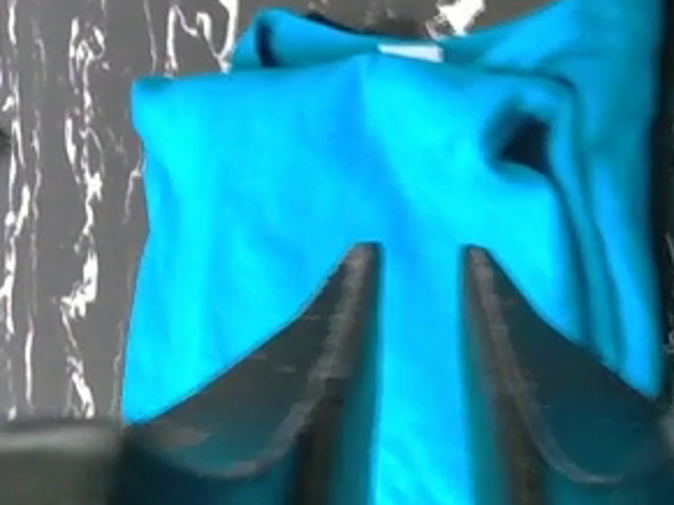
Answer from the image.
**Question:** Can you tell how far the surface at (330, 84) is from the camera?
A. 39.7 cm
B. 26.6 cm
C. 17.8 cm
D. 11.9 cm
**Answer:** B

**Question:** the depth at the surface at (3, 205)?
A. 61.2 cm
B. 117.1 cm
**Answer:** A

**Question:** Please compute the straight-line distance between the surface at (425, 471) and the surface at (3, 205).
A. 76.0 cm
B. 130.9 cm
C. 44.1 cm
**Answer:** C

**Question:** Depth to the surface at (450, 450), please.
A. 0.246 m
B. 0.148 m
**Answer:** A

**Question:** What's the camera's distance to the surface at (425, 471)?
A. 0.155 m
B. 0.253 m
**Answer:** B

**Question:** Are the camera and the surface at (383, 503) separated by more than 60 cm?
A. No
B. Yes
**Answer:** A

